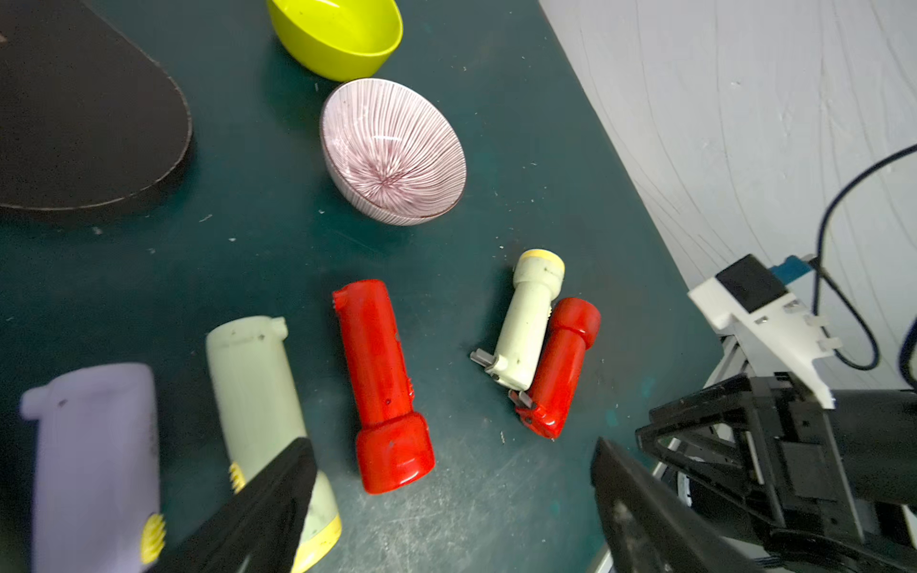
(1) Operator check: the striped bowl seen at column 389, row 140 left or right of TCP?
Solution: Left
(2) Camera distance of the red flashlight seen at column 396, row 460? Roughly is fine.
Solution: 188 millimeters
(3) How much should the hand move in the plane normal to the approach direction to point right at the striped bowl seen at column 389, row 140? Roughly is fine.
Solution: Left by 55 millimeters, up by 61 millimeters
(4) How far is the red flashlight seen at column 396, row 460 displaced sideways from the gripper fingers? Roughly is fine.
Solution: Left by 33 millimeters
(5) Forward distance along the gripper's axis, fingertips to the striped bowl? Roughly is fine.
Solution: 237 millimeters
